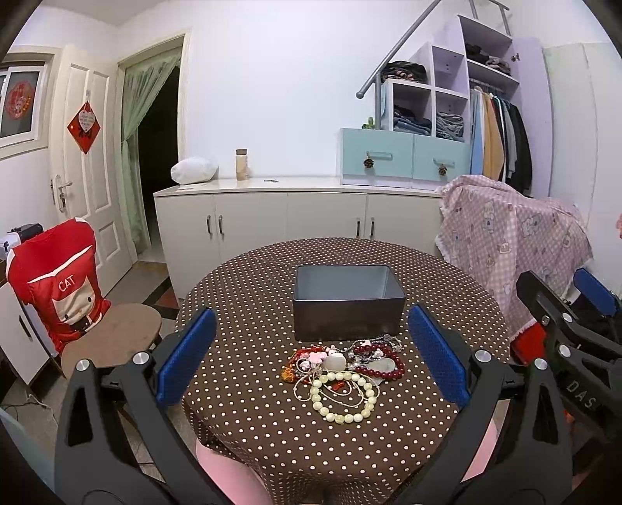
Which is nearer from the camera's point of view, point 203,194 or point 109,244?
point 203,194

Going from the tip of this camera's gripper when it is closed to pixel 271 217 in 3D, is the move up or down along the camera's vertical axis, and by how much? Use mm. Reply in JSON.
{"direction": "up", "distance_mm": 143}

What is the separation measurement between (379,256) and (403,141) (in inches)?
32.14

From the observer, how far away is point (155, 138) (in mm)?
1766

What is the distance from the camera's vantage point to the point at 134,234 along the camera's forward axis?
1933 millimetres

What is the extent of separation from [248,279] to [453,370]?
1.383ft

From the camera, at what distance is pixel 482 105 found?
918mm

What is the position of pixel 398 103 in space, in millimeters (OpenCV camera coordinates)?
(557, -888, 1309)

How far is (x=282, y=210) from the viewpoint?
3.714ft

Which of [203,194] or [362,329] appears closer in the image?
[362,329]

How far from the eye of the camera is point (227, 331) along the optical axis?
0.307 m

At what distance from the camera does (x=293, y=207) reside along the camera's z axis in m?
1.125

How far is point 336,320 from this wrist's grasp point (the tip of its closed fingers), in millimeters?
169

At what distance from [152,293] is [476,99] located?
251.0cm

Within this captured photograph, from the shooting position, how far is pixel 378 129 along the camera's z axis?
3.688ft

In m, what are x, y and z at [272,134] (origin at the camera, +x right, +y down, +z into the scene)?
(-0.259, -0.685, 1.435)

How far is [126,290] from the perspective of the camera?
147.8 centimetres

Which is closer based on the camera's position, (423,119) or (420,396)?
(420,396)

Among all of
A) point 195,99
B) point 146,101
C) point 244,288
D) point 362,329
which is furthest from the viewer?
point 146,101

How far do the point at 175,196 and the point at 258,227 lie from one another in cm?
49.6

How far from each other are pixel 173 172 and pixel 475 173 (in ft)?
5.848

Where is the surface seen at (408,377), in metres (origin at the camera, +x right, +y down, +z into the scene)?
(0.112, 0.161, 0.232)

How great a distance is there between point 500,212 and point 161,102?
2504mm

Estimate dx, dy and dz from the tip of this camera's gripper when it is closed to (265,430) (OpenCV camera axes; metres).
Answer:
(-0.045, 0.147, 0.042)

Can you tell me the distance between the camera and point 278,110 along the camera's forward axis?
1.377 m

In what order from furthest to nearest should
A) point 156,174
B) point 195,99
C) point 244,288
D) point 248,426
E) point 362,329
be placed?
point 156,174
point 195,99
point 244,288
point 362,329
point 248,426

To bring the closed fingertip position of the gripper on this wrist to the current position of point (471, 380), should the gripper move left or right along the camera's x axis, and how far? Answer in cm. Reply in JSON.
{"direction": "right", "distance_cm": 5.2}
